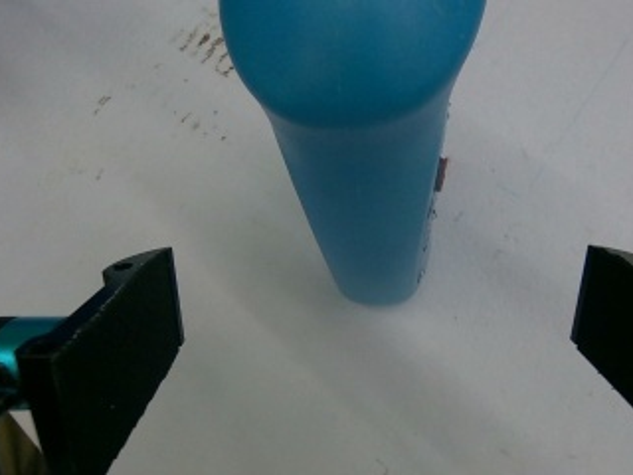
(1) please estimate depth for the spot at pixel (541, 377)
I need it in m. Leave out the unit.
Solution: 0.190
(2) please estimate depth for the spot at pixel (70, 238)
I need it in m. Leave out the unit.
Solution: 0.258
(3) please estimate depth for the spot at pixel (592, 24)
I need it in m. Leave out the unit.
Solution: 0.254
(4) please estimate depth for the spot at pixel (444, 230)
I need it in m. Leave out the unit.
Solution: 0.223
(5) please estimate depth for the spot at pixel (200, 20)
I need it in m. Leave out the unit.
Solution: 0.309
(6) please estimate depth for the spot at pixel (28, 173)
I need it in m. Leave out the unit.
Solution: 0.283
